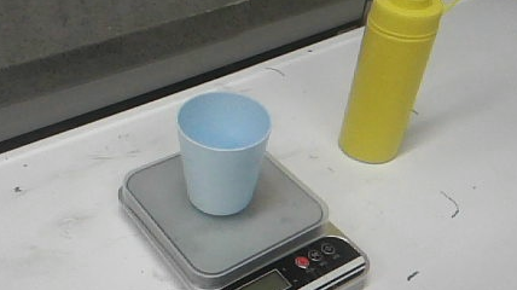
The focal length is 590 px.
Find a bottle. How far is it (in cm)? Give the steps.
Position in the image: (405, 17)
Endpoints: (361, 48), (425, 68)
Span in the image = √((425 - 361)² + (68 - 48)²) = 67 px
Actual span ≈ 6.1 cm
Depth = focal length · actual span / span in the image = 590 · 6.1 / 67 = 53.7 cm
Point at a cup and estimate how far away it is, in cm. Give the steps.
Position in the image: (225, 128)
Endpoints: (224, 92), (224, 215)
Span in the image = 215 - 92 = 123 px
Actual span ≈ 10.2 cm
Depth = focal length · actual span / span in the image = 590 · 10.2 / 123 = 48.9 cm
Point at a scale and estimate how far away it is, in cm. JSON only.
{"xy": [276, 255], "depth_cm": 48.9}
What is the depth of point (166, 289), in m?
0.490
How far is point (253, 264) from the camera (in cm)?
47.5
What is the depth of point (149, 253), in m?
0.519
